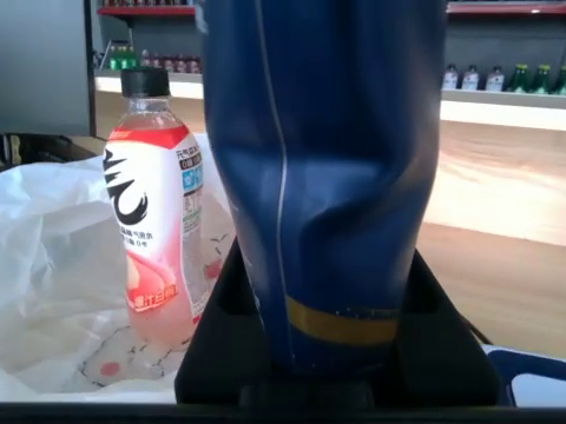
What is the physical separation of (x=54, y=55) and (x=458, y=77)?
1.56 metres

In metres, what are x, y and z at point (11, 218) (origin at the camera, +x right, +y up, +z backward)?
(-0.169, -0.004, -0.240)

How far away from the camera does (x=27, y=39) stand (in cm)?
51.0

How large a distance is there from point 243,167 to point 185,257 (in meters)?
0.24

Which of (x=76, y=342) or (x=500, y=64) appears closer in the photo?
(x=76, y=342)

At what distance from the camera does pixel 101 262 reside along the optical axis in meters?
0.34

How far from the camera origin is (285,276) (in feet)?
0.19

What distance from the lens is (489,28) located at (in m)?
1.55

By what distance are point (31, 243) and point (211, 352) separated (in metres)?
0.27

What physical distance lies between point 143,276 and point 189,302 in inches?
1.57

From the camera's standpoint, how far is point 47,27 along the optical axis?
19.81 inches

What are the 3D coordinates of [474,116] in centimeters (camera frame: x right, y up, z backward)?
(18.4, 9.2, -36.5)

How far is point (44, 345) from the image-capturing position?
0.29 metres

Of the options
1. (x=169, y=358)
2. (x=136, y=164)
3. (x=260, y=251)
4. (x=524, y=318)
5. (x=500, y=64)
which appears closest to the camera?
(x=260, y=251)

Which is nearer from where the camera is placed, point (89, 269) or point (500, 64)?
point (89, 269)

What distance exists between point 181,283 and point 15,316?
0.400 feet

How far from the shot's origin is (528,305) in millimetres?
369

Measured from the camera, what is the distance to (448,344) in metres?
0.07

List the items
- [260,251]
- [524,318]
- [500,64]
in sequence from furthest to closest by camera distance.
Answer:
[500,64] → [524,318] → [260,251]

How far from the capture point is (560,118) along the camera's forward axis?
0.34m

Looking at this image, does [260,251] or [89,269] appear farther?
[89,269]

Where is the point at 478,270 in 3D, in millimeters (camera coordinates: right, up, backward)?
(216, -65, -423)

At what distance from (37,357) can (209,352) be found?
0.904 ft
